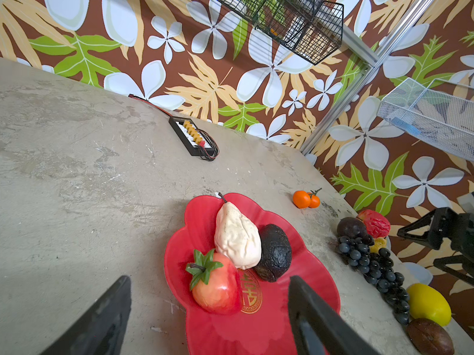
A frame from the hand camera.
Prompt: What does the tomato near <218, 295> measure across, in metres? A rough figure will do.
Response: roughly 0.05 m

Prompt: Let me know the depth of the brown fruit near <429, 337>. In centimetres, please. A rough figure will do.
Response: roughly 33 cm

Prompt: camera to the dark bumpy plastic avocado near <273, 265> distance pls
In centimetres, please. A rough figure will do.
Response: roughly 28 cm

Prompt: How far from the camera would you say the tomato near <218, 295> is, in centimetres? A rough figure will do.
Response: roughly 21 cm

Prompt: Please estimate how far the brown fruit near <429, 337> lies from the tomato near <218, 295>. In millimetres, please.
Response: roughly 402 mm

